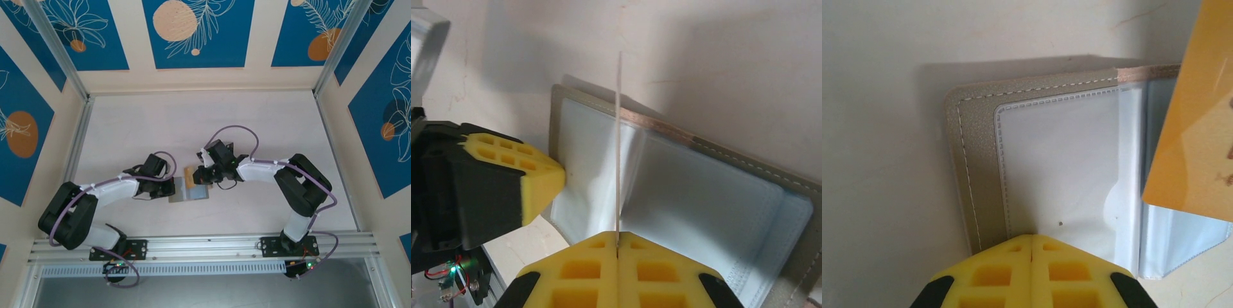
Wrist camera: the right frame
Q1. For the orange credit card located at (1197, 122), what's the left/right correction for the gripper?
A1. Roughly 5.1 cm right.

